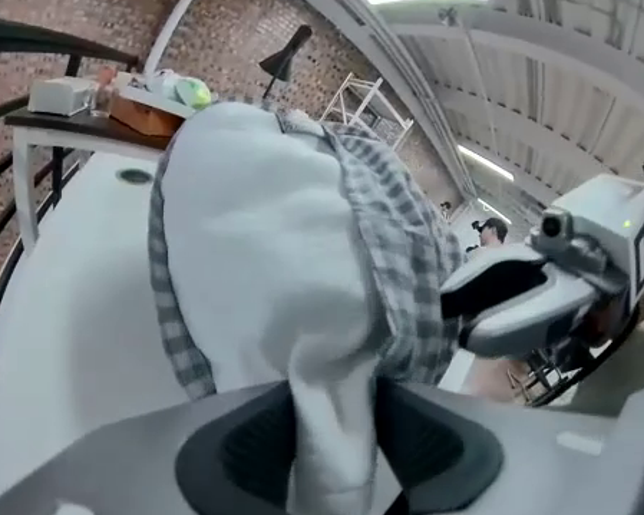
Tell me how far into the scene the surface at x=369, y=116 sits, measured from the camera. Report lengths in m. Estimated at 3.128 m.
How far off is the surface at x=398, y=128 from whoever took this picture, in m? I'd estimate 3.292 m.
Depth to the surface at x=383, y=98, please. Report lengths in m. Close to 2.352 m.
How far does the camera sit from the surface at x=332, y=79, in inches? The camera is 98.6 in from the surface at x=332, y=79.
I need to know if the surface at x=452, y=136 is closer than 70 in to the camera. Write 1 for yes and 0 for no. 0
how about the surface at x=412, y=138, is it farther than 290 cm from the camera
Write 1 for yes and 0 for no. 1
